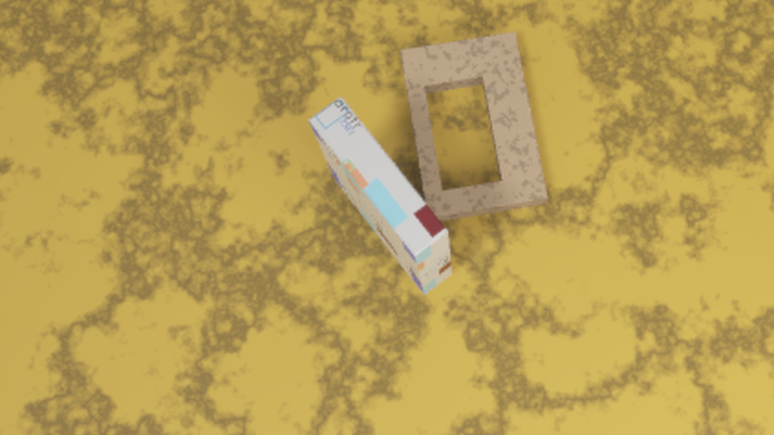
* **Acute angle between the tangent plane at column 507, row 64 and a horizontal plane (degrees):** 0 degrees
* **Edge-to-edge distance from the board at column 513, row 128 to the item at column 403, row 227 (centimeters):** 0.7cm
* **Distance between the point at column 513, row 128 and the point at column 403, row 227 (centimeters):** 13.4cm
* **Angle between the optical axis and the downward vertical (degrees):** 14 degrees
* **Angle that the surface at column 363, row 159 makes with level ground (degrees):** 0 degrees
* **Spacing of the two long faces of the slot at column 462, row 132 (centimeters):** 3.3cm
